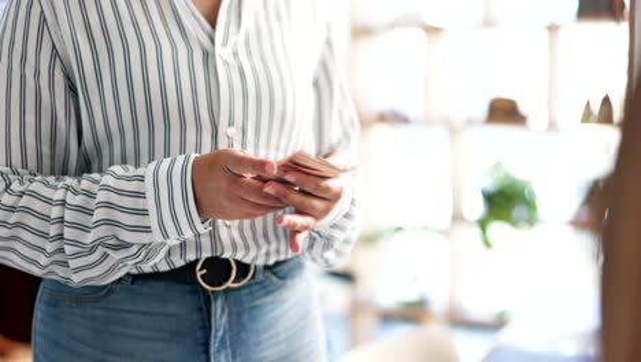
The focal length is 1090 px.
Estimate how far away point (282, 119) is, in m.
1.559
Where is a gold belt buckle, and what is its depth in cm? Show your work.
Pixel: (230, 277)
Edges: (196, 276), (252, 276)
Apparent size = 252 - 196 = 56 px
Physical size ~ 7.5 cm
Depth = focal length * physical size / apparent size = 1090 * 7.5 / 56 = 146.0 cm
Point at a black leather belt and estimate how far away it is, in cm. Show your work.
Pixel: (208, 273)
Edges: (137, 276), (255, 270)
Apparent size = sqrt((255 - 137)**2 + (276 - 270)**2) = 118 px
Physical size ~ 16.0 cm
Depth = focal length * physical size / apparent size = 1090 * 16.0 / 118 = 147.8 cm
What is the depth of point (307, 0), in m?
1.661
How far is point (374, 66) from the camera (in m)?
3.879
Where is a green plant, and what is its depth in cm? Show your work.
Pixel: (507, 202)
Edges: (491, 247), (512, 176)
Apparent size = sqrt((512 - 491)**2 + (247 - 176)**2) = 74 px
Physical size ~ 24.2 cm
Depth = focal length * physical size / apparent size = 1090 * 24.2 / 74 = 356.5 cm
